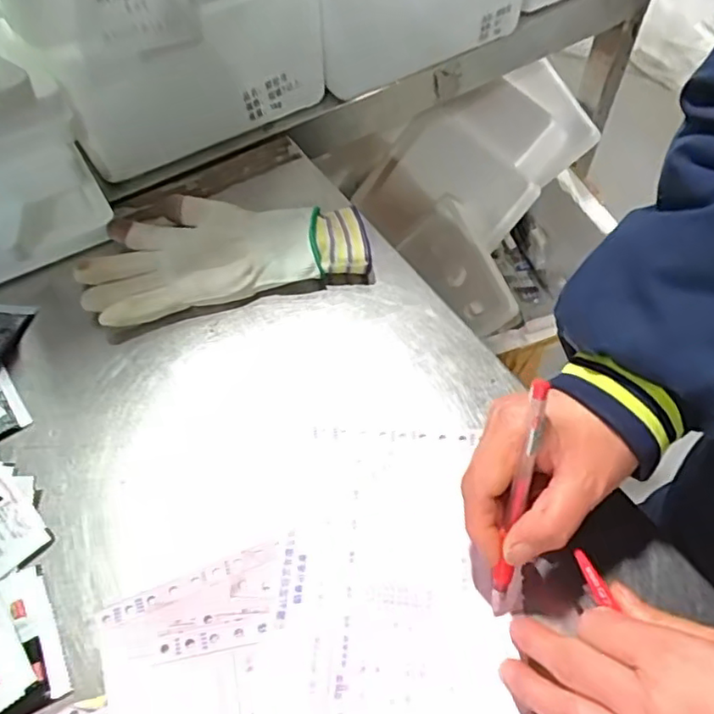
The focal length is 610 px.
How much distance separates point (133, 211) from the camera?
1.657ft

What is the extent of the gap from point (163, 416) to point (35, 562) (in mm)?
113

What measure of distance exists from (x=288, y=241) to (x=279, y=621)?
265mm

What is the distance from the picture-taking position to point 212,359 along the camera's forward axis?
434 millimetres

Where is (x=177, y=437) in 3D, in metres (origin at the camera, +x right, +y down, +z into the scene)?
(-0.119, 0.053, 0.405)

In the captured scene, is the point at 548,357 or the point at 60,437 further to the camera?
the point at 548,357

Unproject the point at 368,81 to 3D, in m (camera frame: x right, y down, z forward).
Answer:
(0.011, -0.264, 0.584)

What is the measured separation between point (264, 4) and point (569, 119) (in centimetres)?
48.7

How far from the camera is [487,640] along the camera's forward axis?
330 millimetres

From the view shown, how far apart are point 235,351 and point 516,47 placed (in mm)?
482

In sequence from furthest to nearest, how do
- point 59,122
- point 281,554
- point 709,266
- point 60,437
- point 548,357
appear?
point 548,357, point 59,122, point 60,437, point 281,554, point 709,266

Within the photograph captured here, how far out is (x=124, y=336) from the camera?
0.438 metres

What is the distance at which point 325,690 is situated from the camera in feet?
1.021

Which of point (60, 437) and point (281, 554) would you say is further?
point (60, 437)

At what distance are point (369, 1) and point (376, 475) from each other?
0.398 metres

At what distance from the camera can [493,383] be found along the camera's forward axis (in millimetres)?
418

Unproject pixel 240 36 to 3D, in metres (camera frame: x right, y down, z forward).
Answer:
(-0.094, -0.257, 0.489)

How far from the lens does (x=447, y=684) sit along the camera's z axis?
316 millimetres

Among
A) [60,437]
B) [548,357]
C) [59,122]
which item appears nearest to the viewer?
[60,437]

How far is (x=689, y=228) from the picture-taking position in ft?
0.955

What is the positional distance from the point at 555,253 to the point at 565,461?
716mm

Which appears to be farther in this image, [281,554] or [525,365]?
[525,365]

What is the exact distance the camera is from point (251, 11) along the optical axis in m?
0.482
